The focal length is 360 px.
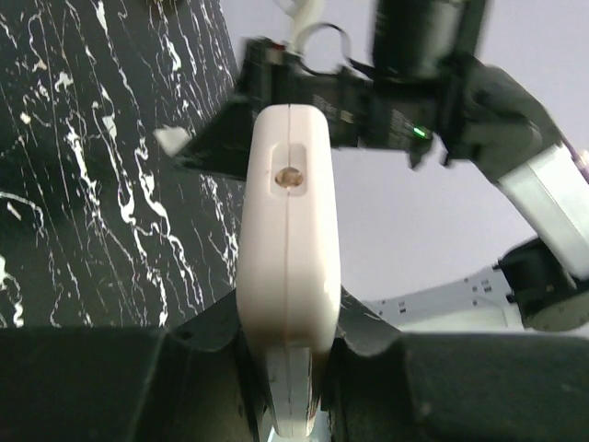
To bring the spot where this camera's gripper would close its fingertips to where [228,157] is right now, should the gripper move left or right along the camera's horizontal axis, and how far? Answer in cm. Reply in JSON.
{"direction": "left", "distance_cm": 5.1}

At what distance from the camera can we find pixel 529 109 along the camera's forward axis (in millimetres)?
249

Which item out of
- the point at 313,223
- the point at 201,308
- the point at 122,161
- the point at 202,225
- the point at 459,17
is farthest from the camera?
the point at 202,225

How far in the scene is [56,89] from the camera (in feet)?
0.857

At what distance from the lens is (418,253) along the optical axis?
0.775 m

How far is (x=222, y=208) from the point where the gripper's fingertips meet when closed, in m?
0.365

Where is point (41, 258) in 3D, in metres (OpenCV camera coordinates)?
(-0.160, 0.021, 0.223)

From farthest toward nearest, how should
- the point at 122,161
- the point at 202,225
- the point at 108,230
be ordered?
the point at 202,225 → the point at 122,161 → the point at 108,230

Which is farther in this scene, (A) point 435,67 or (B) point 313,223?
(A) point 435,67

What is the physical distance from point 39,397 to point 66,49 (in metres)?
0.331

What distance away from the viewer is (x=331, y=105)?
0.267 m

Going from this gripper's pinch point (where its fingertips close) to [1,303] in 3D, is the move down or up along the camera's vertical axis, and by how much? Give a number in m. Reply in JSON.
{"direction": "down", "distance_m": 0.024}

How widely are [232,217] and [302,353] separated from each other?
474 mm

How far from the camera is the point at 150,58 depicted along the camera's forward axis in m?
0.394

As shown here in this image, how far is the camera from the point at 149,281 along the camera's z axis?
1.046ft

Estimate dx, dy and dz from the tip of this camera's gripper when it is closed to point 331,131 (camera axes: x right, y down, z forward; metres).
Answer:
(0.029, -0.090, 0.124)

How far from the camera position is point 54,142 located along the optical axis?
0.820 ft

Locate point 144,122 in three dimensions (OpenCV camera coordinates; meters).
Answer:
(-0.152, -0.103, 0.358)

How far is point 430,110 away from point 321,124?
0.215 metres

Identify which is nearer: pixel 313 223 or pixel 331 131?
pixel 313 223

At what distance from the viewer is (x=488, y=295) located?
0.423 meters

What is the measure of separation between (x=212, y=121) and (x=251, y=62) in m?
0.055

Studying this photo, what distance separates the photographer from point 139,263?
0.310m

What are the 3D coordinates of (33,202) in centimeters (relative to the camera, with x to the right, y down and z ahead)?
(-16.7, -1.4, 22.6)

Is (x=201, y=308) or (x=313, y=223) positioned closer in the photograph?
(x=313, y=223)

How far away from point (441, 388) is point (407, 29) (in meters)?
0.243

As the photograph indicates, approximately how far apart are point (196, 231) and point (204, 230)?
2.1cm
